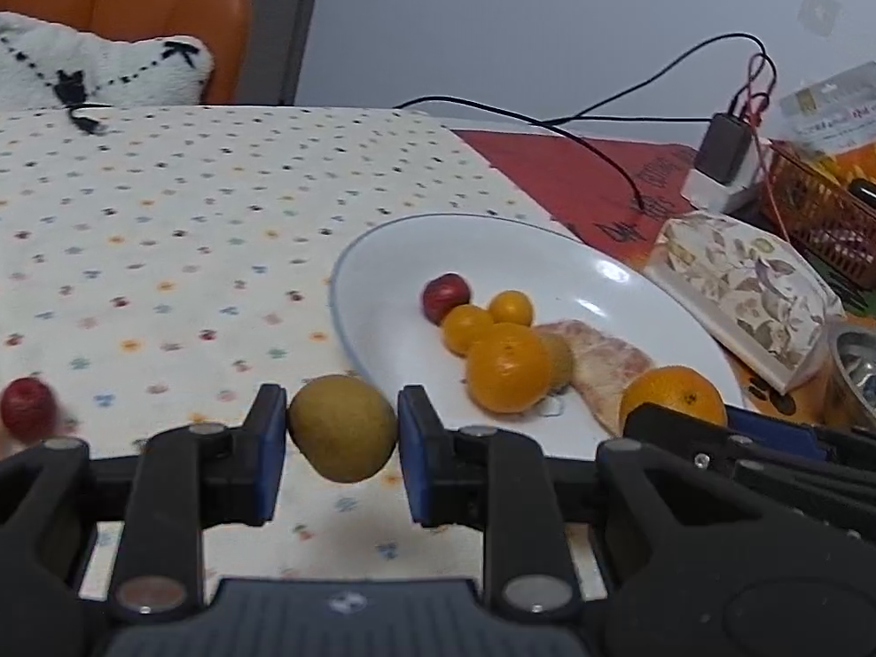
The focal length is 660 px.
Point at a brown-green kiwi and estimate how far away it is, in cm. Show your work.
Pixel: (344, 426)
Edges: (306, 459), (381, 394)
Size in the image = √((381 - 306)² + (459 - 394)²) = 99 px
True size ≈ 2.2 cm
Depth = focal length · true size / size in the image = 660 · 2.2 / 99 = 14.7 cm
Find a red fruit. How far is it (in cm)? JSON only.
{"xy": [27, 404], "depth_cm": 21.0}
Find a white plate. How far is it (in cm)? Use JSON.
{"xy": [397, 265], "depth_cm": 32.7}
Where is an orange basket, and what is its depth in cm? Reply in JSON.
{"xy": [832, 221], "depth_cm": 56.8}
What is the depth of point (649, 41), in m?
0.903
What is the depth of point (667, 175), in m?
0.667
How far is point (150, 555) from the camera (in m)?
0.068
